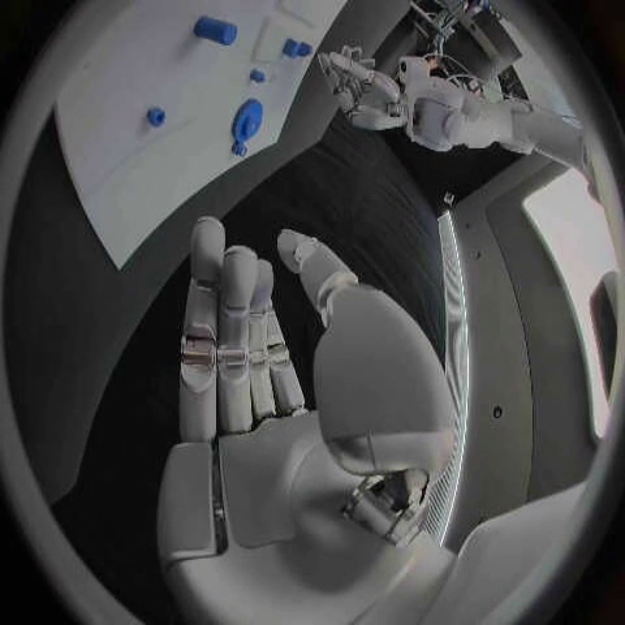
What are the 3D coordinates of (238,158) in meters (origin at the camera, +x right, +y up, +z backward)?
(-0.123, 0.224, -0.260)

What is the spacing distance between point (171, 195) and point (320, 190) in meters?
1.083

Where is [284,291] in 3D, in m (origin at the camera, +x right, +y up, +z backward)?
(-0.095, 0.073, -0.745)

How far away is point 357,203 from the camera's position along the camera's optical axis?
124.4 centimetres

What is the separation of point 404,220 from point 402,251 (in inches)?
16.73

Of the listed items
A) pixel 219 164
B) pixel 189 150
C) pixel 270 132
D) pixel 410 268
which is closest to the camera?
pixel 189 150

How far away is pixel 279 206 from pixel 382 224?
0.921 m

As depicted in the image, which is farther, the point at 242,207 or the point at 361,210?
the point at 361,210

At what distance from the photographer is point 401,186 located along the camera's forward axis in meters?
1.866

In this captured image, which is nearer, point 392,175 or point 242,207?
point 242,207

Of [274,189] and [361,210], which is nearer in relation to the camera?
[274,189]

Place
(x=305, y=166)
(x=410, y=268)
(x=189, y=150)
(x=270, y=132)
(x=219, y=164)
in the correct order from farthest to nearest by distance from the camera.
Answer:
(x=410, y=268) → (x=305, y=166) → (x=270, y=132) → (x=219, y=164) → (x=189, y=150)

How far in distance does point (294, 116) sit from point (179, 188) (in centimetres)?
33.2

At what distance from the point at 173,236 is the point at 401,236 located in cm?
174.0

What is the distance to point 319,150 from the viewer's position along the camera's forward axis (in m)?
1.210

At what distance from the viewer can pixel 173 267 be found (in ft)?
0.975

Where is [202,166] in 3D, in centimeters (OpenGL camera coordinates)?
(-15.0, 16.9, -19.4)

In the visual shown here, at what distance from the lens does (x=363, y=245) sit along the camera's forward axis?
1.150 meters

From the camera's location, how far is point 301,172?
40.79 inches

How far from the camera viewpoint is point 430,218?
216.0 centimetres

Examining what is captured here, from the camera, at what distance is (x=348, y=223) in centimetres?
112.4

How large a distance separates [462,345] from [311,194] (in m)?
1.764

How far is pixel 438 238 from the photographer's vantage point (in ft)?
6.932
